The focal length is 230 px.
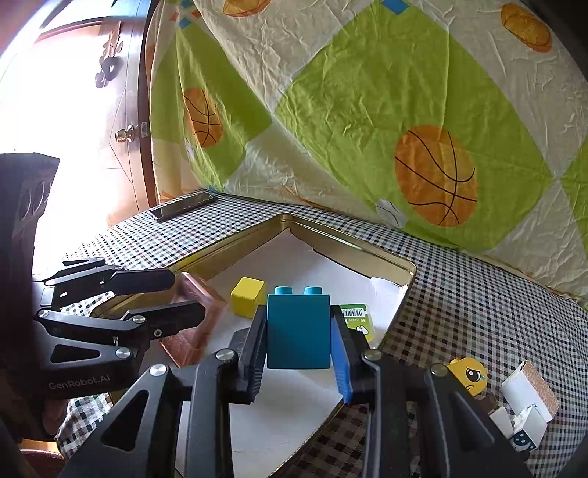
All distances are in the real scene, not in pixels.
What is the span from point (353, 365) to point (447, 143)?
344 millimetres

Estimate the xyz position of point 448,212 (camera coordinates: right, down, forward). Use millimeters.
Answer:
(247, -66, 302)

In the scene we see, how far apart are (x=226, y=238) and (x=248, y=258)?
0.044 meters

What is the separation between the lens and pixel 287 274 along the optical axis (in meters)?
0.271

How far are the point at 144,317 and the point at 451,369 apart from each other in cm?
21.6

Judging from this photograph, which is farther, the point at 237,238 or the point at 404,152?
the point at 404,152

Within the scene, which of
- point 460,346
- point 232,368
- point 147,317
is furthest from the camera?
point 460,346

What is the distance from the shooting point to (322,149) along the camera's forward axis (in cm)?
37.0

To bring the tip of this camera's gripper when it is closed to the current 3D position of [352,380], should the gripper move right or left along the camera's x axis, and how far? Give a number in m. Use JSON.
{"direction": "right", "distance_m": 0.018}

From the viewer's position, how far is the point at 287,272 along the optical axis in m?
0.274

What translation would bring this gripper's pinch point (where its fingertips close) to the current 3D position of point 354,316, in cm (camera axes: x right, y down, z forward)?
(4.8, 1.7, 5.2)

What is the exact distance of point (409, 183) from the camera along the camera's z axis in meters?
0.316

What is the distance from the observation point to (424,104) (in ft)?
0.796

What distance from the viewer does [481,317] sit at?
21.4 cm

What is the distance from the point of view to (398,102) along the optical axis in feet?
0.855

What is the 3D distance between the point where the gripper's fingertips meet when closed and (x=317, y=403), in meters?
0.078

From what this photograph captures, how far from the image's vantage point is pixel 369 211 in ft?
1.316

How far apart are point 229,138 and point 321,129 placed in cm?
22.1

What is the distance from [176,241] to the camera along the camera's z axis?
0.341 metres

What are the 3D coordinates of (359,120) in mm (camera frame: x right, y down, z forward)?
(101, -211, 305)

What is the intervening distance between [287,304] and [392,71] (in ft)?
1.181

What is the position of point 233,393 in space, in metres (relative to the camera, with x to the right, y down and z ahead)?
(-0.021, 0.048, 0.064)

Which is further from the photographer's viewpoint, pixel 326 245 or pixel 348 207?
pixel 348 207

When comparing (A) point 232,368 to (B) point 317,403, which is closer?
(A) point 232,368

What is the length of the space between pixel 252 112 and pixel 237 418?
19.40 inches

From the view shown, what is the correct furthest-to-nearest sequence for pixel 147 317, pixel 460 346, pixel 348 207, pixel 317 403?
pixel 348 207 > pixel 460 346 > pixel 317 403 > pixel 147 317

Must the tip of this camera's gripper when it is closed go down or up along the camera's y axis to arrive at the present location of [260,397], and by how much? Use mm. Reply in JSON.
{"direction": "down", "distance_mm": 72}
